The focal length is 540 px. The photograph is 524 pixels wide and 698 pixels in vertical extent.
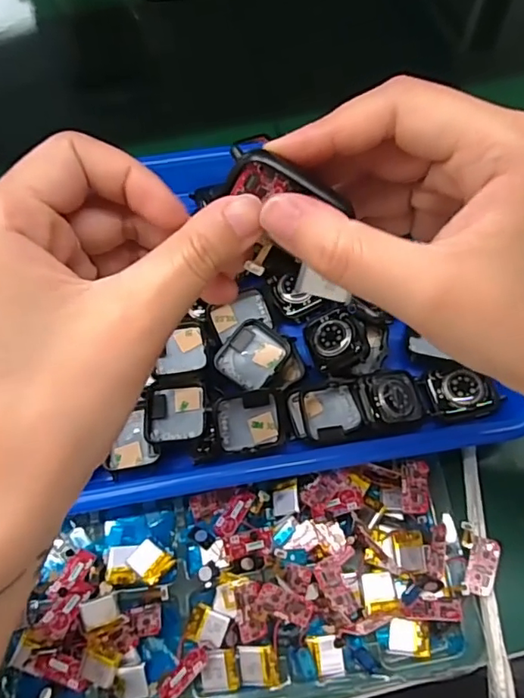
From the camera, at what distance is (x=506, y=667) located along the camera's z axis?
278mm

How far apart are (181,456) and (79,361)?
18.5 cm

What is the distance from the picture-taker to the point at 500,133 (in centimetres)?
14.6

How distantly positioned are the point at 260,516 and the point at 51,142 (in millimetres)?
229

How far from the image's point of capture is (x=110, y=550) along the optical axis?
310mm

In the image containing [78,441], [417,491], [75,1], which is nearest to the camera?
[78,441]

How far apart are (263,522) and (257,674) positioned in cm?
7.4

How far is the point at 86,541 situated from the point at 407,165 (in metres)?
0.27

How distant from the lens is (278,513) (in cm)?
31.4

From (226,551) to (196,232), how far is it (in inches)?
8.20

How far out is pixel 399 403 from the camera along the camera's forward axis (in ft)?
1.03

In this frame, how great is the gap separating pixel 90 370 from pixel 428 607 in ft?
0.75

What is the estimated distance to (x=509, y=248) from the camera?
152 millimetres

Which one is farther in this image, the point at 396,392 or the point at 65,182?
the point at 396,392

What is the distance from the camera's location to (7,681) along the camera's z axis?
0.29 meters

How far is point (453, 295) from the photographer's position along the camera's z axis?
15.4 cm

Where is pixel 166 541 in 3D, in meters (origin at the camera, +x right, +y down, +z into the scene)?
(-0.055, 0.111, 0.317)

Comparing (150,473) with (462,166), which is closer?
(462,166)

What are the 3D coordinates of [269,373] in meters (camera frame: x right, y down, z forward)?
(0.005, 0.014, 0.331)

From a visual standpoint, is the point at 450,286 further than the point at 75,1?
No

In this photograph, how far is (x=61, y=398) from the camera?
142 millimetres

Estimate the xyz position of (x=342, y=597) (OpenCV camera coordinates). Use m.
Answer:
(0.043, 0.132, 0.289)

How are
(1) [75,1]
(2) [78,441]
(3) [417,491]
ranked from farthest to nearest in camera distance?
(1) [75,1]
(3) [417,491]
(2) [78,441]
